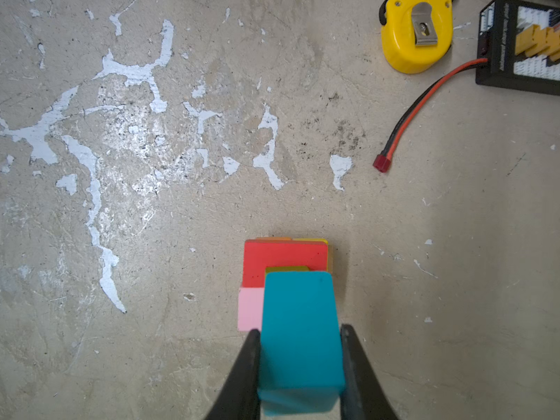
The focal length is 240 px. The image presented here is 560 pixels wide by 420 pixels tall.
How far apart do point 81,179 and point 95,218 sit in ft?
0.10

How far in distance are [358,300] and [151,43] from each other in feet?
0.90

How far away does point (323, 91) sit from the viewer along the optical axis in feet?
0.69

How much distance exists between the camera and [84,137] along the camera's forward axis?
0.20 meters

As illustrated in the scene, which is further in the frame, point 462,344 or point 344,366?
point 462,344

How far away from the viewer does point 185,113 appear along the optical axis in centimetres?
20.5

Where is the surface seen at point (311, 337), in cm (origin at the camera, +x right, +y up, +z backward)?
(1.2, -4.3, -8.5)

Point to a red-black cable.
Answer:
[413,109]

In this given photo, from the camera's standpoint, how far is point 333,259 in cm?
21.5

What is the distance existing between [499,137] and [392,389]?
0.26 m

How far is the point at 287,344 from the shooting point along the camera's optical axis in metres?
0.08

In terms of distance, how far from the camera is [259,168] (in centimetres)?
20.9

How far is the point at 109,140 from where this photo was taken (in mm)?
203

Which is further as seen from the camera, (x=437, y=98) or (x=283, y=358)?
(x=437, y=98)

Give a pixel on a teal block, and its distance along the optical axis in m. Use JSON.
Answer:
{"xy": [300, 335], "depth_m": 0.086}

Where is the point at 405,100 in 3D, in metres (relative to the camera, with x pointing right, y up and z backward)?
(0.119, 0.097, -0.214)

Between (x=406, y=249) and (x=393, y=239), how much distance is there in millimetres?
17

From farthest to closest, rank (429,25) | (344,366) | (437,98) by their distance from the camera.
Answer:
(437,98) → (429,25) → (344,366)

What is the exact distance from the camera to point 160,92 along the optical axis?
0.667ft
